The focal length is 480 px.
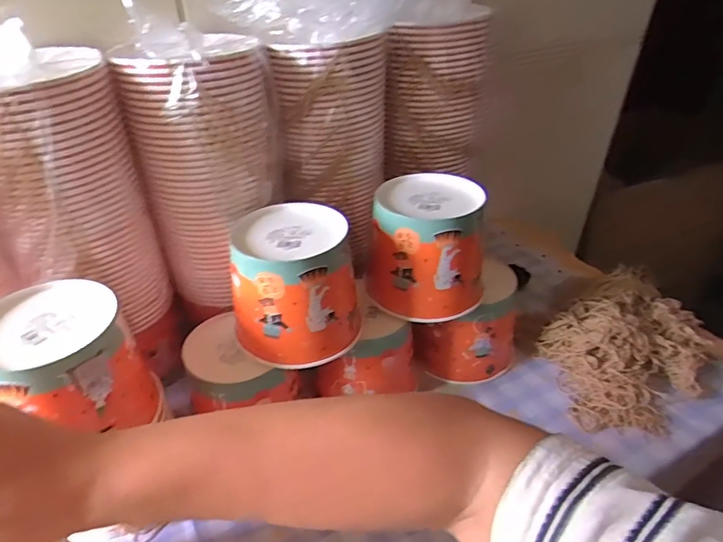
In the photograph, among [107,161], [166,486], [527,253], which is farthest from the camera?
[527,253]

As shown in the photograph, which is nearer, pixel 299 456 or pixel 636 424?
pixel 299 456

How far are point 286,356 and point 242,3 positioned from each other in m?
0.395

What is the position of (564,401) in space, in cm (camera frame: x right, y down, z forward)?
(28.9, 18.7, 69.4)

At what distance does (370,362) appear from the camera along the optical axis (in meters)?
0.606

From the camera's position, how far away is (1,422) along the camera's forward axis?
0.737 feet

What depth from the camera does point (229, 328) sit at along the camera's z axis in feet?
2.054

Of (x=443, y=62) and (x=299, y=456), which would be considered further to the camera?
(x=443, y=62)

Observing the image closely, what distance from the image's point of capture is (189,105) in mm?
495

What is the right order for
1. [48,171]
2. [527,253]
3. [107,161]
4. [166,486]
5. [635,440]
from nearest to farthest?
[166,486] → [48,171] → [107,161] → [635,440] → [527,253]

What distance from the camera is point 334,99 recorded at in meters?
0.585

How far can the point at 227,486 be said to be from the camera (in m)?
0.242

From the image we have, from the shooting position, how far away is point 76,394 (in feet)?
1.353

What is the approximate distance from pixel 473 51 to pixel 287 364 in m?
0.453

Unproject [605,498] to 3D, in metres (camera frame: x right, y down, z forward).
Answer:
(0.109, 0.103, 0.217)

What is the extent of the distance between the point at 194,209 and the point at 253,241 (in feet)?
0.309

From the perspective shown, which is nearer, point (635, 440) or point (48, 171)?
point (48, 171)

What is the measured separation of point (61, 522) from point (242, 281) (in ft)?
1.020

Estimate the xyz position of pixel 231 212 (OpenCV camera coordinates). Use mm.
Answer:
(-157, -71, 574)

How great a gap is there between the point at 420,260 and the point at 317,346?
0.159m

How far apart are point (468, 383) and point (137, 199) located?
1.702 ft

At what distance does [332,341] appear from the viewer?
1.779 ft

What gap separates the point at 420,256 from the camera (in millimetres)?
573
